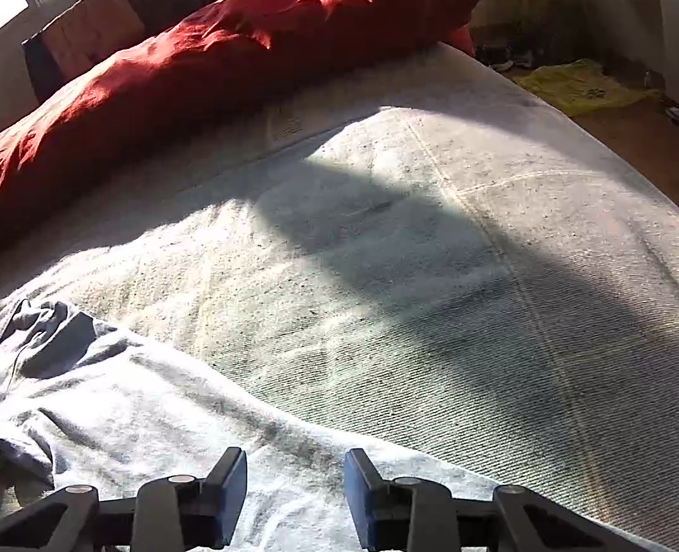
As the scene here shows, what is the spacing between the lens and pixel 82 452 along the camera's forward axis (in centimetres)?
21.0

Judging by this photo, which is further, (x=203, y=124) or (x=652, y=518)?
(x=203, y=124)

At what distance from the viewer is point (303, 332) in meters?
0.231

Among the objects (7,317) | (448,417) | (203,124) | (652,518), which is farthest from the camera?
(203,124)

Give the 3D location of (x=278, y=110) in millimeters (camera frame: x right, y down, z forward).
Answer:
(-60, -174, 470)

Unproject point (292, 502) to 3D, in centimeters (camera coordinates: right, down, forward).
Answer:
(-1.7, 8.6, 16.6)

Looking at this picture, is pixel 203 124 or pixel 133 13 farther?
pixel 133 13

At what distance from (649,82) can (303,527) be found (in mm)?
1660

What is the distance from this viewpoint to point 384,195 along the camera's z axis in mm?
299

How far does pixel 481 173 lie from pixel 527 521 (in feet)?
0.828

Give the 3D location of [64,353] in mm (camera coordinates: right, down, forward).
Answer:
(-187, 47, 279)

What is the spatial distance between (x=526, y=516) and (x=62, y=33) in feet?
6.087

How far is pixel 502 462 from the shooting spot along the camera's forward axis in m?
0.157

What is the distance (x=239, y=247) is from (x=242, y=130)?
0.205 meters

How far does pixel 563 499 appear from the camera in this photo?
0.461 feet

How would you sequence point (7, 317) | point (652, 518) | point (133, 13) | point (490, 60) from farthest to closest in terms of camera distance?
1. point (490, 60)
2. point (133, 13)
3. point (7, 317)
4. point (652, 518)

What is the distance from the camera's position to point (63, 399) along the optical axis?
9.60 inches

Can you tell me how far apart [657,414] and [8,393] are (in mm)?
378

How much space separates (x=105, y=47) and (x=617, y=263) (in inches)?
67.27

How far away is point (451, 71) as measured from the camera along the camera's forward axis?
466mm

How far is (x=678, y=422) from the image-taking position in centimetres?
15.1

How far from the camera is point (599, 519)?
13.1 centimetres

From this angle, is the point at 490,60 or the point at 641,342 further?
the point at 490,60
